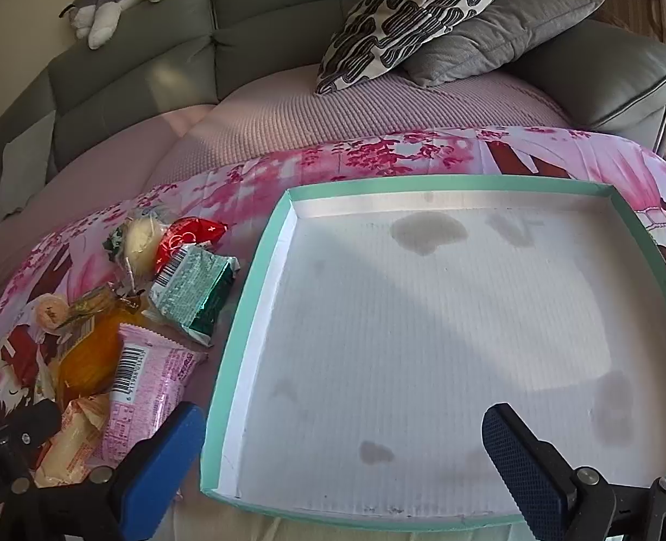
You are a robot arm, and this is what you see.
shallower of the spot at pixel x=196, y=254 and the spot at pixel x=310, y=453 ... The spot at pixel x=310, y=453.
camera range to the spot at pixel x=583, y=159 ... 28.7 centimetres.
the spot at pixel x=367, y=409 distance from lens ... 16.5 centimetres.
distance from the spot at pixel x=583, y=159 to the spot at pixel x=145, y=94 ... 110.3 centimetres.
